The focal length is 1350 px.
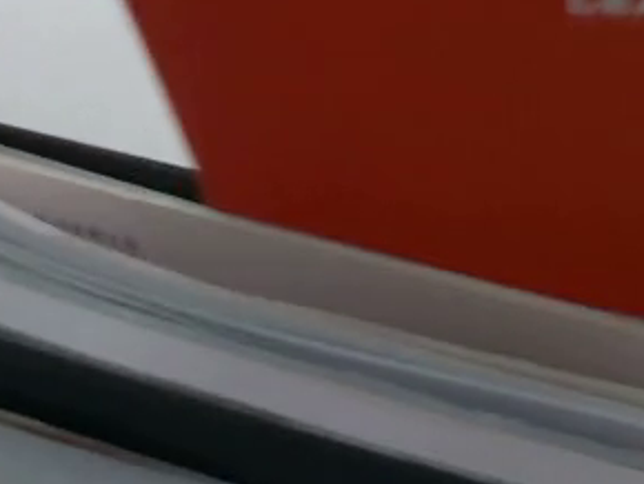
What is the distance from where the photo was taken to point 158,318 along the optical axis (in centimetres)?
29.0

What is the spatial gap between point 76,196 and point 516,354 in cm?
10.5

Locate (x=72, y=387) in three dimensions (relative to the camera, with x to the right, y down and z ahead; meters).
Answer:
(-0.053, 0.031, 0.292)

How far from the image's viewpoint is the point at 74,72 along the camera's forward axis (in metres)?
0.438

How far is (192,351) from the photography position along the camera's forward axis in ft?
0.927

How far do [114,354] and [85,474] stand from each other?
0.027 m

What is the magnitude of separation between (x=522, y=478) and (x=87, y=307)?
10.1 centimetres

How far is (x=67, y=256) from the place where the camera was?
0.976 feet

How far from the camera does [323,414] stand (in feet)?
0.885

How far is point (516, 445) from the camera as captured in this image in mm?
261

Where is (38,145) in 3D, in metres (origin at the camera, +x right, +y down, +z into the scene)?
(-0.067, -0.023, 0.332)

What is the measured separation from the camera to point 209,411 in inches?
10.90

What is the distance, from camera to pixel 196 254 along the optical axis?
0.297 metres

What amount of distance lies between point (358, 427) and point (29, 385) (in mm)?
77

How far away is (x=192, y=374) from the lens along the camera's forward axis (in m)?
0.279

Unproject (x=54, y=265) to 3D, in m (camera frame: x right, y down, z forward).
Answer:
(-0.058, 0.005, 0.300)

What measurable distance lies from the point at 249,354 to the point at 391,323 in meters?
0.030
